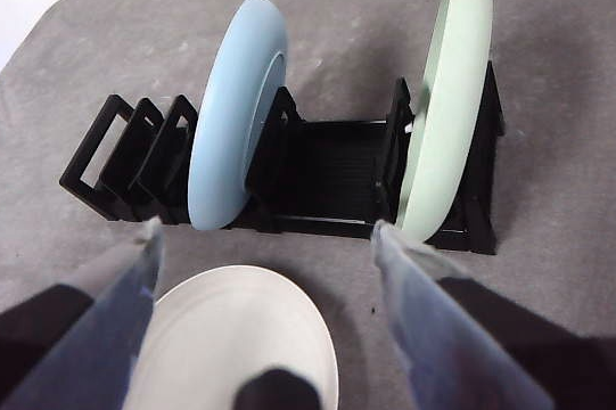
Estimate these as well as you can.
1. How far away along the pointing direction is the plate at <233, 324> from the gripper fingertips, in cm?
Around 21.8 centimetres forward.
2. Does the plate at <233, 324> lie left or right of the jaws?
Left!
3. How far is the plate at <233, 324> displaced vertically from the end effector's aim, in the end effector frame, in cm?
Estimate: 21.9 centimetres down.
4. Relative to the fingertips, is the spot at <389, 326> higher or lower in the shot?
The spot at <389, 326> is lower in the shot.
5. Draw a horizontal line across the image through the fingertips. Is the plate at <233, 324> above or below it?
The plate at <233, 324> appears below the fingertips in the image.
